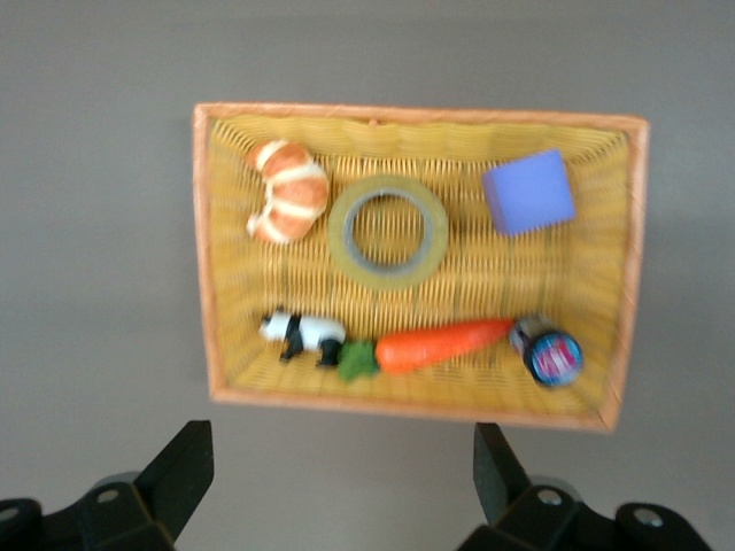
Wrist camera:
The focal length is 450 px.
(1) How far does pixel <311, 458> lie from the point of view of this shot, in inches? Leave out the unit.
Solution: 20.5
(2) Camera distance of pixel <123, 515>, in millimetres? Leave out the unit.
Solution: 99
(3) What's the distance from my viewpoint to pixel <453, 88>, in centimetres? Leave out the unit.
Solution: 43.7
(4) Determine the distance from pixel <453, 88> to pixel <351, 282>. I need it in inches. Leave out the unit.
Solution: 8.7
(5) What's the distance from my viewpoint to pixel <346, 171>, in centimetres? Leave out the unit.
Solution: 45.6
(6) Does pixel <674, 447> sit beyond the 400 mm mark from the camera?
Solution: yes
